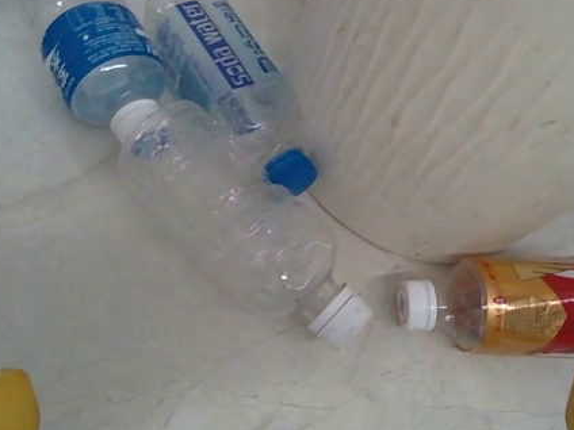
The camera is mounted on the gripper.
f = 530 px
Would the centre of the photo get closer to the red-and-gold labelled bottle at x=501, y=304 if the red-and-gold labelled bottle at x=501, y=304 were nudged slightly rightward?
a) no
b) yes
a) no
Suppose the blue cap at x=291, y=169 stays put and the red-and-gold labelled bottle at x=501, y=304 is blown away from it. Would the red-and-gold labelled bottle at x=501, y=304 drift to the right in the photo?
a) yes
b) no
a) yes
